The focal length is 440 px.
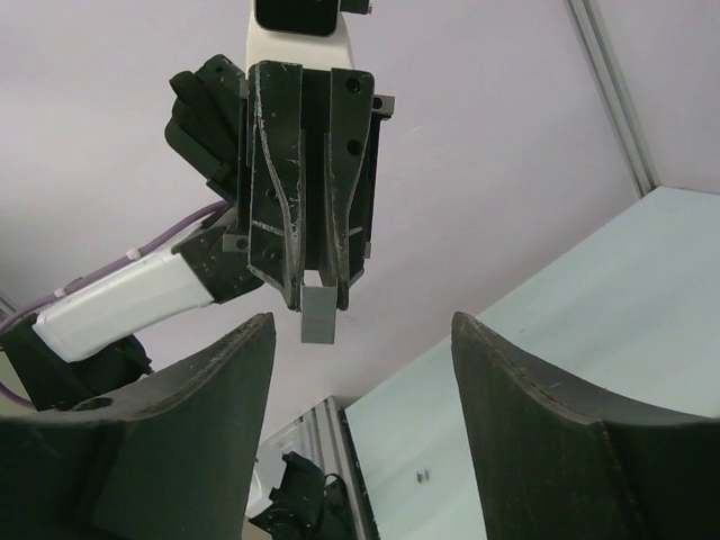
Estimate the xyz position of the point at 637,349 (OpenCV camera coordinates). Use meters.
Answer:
(0.353, 0.099, 0.565)

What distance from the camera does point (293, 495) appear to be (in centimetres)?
49.0

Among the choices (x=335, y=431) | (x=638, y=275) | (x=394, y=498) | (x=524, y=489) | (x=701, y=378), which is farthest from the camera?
(x=335, y=431)

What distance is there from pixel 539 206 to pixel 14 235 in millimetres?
848

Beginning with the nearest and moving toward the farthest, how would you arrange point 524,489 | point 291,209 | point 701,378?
point 524,489
point 291,209
point 701,378

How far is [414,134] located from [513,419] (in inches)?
26.74

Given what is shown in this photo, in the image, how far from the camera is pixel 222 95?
0.310 meters

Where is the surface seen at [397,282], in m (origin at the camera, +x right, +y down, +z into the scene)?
(0.058, 0.017, 0.787)

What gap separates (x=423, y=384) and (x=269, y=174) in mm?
608

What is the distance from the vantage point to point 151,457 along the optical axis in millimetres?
66

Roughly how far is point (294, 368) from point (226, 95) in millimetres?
577

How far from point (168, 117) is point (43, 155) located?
0.597 feet

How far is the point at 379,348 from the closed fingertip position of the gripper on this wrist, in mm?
681

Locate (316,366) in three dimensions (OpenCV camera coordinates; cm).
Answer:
(-8.9, 17.1, 80.8)

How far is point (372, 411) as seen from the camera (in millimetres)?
766

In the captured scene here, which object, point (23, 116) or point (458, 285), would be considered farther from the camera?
point (458, 285)

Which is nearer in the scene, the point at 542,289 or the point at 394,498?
the point at 394,498

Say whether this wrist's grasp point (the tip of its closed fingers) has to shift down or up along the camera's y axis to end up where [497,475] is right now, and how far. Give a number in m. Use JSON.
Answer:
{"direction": "down", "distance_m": 0.029}

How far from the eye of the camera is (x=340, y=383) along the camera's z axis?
0.827 metres

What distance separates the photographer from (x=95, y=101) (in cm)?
60.8

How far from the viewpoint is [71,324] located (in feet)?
1.260

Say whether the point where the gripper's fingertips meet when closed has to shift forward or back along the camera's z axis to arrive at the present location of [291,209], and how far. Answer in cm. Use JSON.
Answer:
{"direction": "forward", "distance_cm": 5.0}

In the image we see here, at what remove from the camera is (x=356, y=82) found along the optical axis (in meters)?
0.215

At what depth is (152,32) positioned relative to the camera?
595 mm

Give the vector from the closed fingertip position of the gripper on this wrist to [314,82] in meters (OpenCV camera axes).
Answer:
(-0.023, -0.109, 0.063)

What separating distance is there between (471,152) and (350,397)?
0.498 metres

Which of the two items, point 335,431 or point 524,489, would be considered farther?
point 335,431
